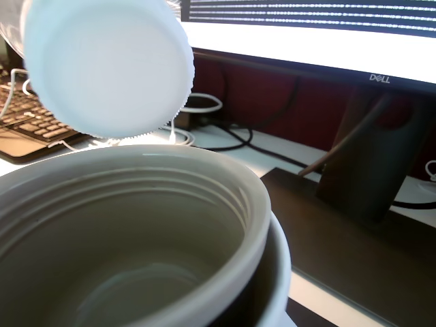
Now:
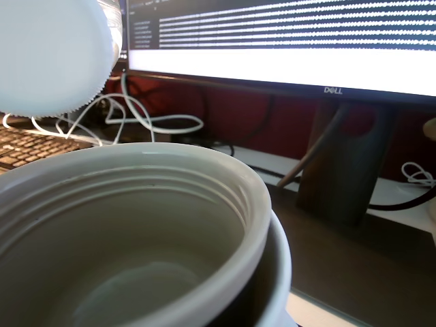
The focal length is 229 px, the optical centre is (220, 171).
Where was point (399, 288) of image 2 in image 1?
[418, 288]
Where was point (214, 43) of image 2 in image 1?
[250, 17]
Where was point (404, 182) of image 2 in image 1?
[426, 181]
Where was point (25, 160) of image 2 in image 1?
[46, 128]
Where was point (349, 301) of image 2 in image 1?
[368, 296]
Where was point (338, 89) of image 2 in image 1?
[386, 78]
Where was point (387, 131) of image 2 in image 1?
[426, 127]
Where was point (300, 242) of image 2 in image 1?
[319, 233]
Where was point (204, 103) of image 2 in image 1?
[225, 82]
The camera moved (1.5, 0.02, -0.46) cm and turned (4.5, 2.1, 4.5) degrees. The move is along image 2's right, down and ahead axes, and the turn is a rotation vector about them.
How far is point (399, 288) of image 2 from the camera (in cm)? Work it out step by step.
Match in image 1: (418, 288)
Lens distortion: too large to triangulate
Estimated depth ~ 18.3 cm
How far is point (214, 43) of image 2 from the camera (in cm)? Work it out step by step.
Match in image 1: (250, 17)
Lens distortion: small
Corrected for the turn = (250, 17) rotated by (-4.5, -2.1, -4.5) degrees = (229, 41)
Parallax in x = 229 - 214 = 15 px
Pixels from centre = 229 - 220 = 9 px
Depth = (focal length * move right - pixels from centre * move ahead) / parallax = (229 * 1.5 - 9 * (-0.46)) / 15 = (343.5 - (-4.14)) / 15 = 347.64 / 15 = 23.2 cm
